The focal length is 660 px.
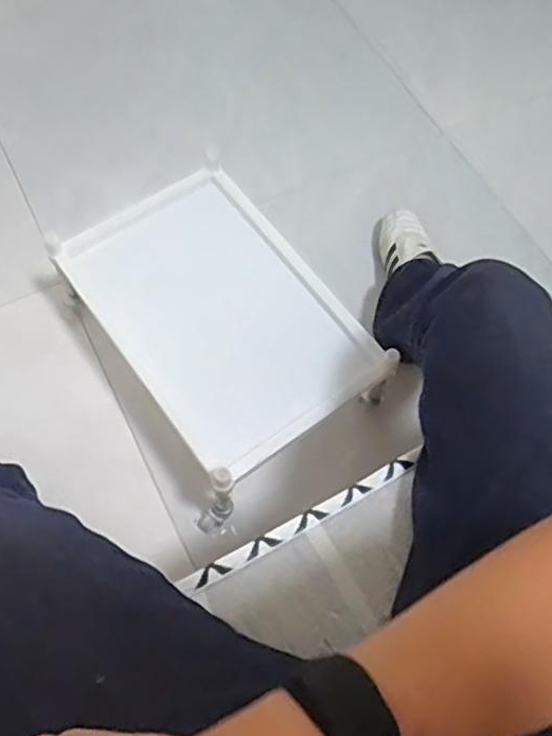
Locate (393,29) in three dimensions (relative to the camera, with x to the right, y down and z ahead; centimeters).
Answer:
(31.0, -89.2, 169.4)

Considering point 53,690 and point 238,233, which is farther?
point 238,233

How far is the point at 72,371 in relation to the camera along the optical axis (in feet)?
3.326

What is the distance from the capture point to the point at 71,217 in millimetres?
1145

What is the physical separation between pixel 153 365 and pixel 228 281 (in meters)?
0.167

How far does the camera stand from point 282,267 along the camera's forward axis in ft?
3.136

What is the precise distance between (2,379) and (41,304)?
0.469 feet

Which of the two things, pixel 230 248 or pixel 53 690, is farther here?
pixel 230 248

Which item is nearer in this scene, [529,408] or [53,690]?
[53,690]

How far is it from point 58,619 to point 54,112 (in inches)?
43.08

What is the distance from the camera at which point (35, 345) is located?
1.032 m

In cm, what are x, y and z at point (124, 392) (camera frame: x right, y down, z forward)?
(-23.0, 3.8, 100.8)

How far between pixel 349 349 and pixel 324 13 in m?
0.903

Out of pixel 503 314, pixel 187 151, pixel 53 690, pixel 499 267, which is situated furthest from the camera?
pixel 187 151

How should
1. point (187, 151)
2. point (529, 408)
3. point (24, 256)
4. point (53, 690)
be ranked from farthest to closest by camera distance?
point (187, 151), point (24, 256), point (529, 408), point (53, 690)

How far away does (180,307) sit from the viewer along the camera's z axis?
0.966 meters

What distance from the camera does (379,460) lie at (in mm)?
989

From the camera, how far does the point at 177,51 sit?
135.9cm

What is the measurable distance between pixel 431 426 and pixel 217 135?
0.899 m

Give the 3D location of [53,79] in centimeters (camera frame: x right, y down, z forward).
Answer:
(-44.0, -57.1, 129.7)

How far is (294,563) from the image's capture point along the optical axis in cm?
54.3

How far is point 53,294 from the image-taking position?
108.6 centimetres

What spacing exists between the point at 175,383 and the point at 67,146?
1.914 ft
